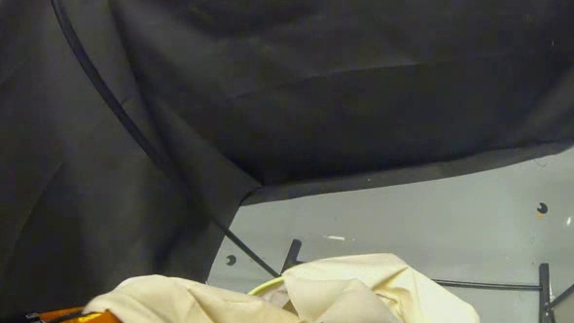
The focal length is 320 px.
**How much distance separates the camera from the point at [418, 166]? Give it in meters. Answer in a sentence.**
Seen from the camera, the point at [418, 166] lies at a depth of 1.110 m.

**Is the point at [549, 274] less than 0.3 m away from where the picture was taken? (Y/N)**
N

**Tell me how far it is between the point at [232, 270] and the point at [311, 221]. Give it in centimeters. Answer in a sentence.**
A string stretched from the point at [232, 270] to the point at [311, 221] would measure 43.0 cm.

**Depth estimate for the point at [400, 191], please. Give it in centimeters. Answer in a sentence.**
In this image, the depth of the point at [400, 191] is roughly 116.8 cm.

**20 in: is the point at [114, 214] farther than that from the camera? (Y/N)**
Y

